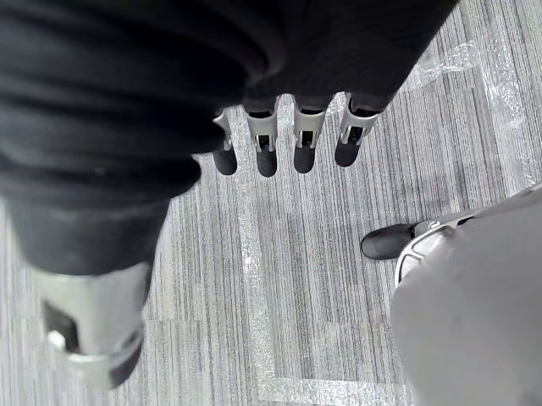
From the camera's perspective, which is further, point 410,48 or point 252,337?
point 252,337

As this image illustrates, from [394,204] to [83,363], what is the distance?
58.1cm

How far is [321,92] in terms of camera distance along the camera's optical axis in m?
0.10

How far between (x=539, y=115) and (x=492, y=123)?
8.3 cm

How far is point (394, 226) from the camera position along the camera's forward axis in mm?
524

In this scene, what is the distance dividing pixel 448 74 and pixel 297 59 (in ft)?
2.12

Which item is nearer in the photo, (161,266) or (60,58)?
(60,58)

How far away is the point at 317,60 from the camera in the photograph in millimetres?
78

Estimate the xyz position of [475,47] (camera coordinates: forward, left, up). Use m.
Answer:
(0.525, -0.441, 0.345)

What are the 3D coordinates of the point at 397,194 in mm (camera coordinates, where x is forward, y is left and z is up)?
(545, -284, 37)

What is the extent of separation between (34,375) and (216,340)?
69.8 centimetres

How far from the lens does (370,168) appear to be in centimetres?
56.2

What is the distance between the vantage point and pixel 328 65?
0.264ft

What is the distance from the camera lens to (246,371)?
0.62m

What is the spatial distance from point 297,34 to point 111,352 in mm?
95

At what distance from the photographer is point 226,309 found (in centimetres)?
63.9

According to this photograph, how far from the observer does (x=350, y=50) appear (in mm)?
75

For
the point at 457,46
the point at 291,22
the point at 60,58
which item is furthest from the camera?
the point at 457,46

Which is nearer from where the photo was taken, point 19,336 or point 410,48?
point 410,48

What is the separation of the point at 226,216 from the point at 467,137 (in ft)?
1.81

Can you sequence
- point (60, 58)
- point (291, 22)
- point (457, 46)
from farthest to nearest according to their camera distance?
point (457, 46) > point (291, 22) > point (60, 58)

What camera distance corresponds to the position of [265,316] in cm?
61.0

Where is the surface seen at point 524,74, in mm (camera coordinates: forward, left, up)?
(498, -523, 279)
